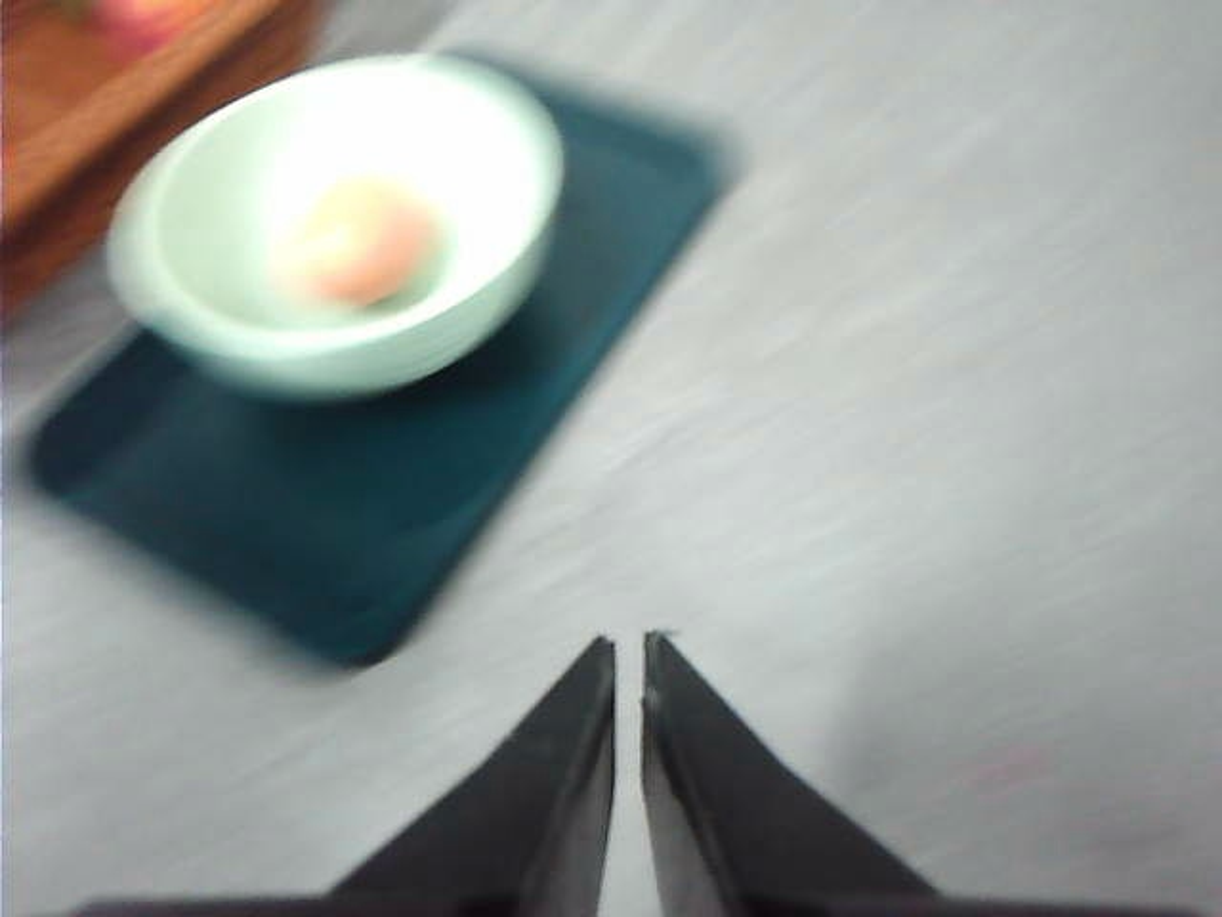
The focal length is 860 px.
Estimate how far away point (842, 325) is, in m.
0.334
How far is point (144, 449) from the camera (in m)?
0.301
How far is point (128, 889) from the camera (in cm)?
23.1
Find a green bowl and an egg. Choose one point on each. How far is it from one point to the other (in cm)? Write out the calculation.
Green bowl: at (434, 123), depth ≈ 32.1 cm
Egg: at (363, 239), depth ≈ 31.0 cm
Difference across the image ≈ 5.1 cm
Depth difference = 32.1 − 31.0 = 1.1 cm
Total distance = √(difference across the image² + depth difference²) = √(5.1² + 1.1²) = 5.2 cm
